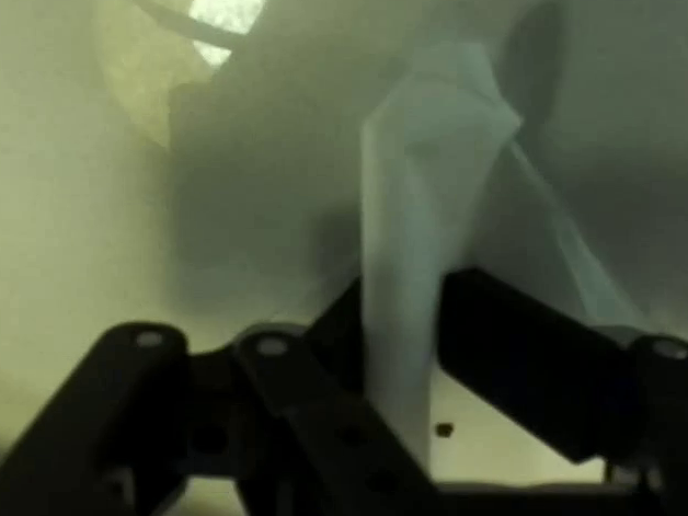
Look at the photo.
Relative to the camera, is the spot at pixel (528, 442) nearer than the napkin at pixel (415, 199)?
no

Find the depth of the spot at pixel (337, 3). [centimeters]
That's 13.4 centimetres.

Give me the range from the camera to the spot at pixel (364, 437). [centimeters]
Approximately 9.7 centimetres.

